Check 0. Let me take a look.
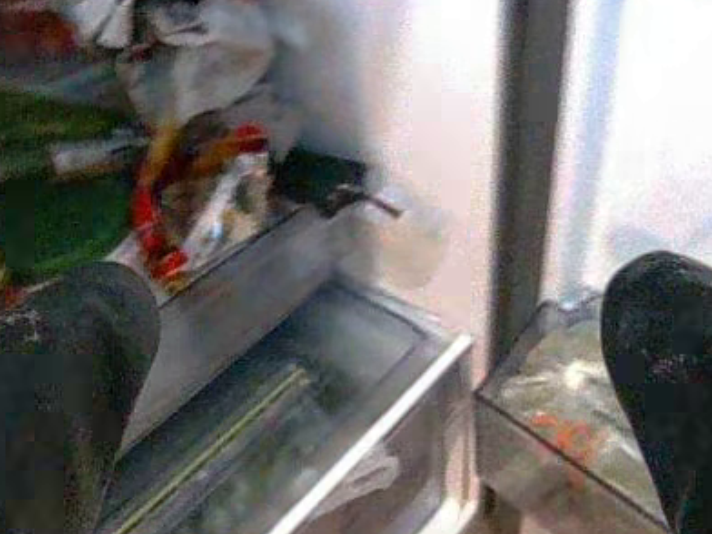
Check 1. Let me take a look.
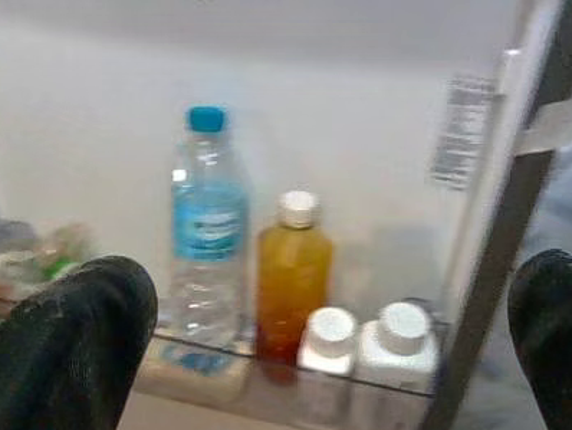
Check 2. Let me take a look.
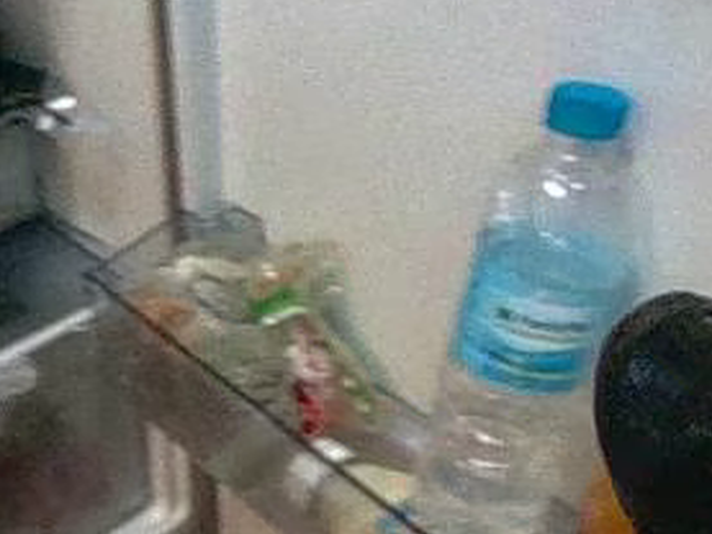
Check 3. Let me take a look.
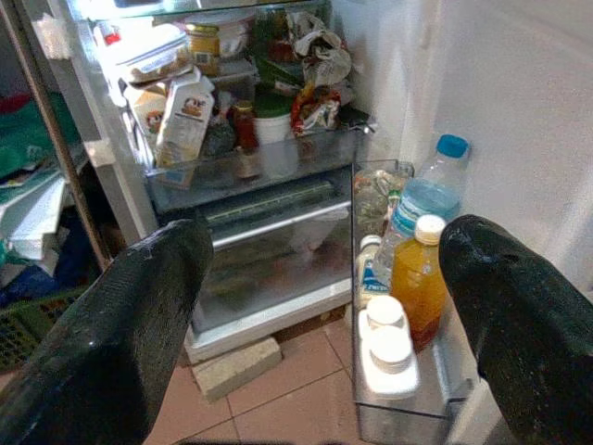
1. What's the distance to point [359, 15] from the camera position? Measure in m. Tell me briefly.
I'd say 0.752 metres.
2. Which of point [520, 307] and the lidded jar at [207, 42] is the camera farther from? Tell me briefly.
Probably the lidded jar at [207, 42].
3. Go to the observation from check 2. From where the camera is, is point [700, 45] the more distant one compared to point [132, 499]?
No.
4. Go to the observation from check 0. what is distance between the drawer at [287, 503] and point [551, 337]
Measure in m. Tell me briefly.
Roughly 0.217 metres in a straight line.
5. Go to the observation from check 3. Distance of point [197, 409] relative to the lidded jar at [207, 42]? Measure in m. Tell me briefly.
Roughly 0.784 metres in a straight line.
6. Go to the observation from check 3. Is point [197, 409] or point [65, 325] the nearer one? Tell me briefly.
It looks like point [65, 325] is nearer.
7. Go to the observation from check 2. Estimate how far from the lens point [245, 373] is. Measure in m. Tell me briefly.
It's roughly 0.572 metres from the lens.
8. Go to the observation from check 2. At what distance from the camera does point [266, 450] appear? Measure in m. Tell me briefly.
Close to 0.550 metres.
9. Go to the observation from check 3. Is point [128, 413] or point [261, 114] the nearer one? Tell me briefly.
Going with point [128, 413].
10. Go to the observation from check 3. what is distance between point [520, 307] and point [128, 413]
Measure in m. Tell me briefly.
It comes to 0.070 metres.
